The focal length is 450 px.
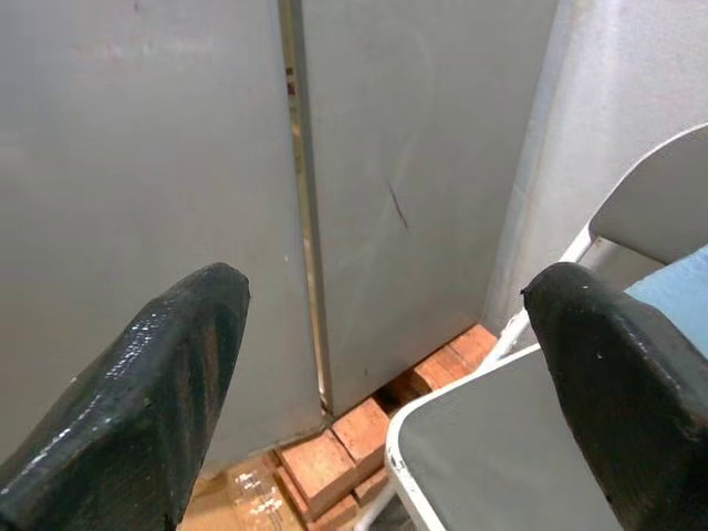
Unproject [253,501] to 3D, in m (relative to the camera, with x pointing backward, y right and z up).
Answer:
(-0.872, -0.195, -0.471)

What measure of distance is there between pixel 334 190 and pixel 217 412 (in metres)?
0.447

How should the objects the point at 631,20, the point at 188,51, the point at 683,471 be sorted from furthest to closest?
the point at 631,20 → the point at 188,51 → the point at 683,471

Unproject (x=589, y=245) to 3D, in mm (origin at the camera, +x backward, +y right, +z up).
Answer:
(-567, 300, 21)

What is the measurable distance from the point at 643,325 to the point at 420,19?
0.486 metres

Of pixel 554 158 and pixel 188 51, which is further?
pixel 554 158

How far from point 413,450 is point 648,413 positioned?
1.625ft

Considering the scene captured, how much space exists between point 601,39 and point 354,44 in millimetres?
386

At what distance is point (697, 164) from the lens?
1.555 feet

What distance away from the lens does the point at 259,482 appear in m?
0.902

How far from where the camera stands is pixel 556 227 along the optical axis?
0.774 meters

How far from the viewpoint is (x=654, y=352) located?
0.214 feet

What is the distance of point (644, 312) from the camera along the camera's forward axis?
0.073 metres

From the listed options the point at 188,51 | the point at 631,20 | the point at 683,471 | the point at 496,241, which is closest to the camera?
the point at 683,471

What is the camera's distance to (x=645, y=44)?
572 mm

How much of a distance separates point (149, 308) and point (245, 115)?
1.293 ft

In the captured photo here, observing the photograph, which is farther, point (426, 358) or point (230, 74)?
point (426, 358)

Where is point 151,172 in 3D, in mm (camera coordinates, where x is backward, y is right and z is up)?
(-418, -190, 84)

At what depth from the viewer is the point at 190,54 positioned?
1.268 ft

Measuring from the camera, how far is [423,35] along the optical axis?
487 mm

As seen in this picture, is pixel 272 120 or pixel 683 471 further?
pixel 272 120

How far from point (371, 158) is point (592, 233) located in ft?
0.961

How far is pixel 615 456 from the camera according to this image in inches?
2.87
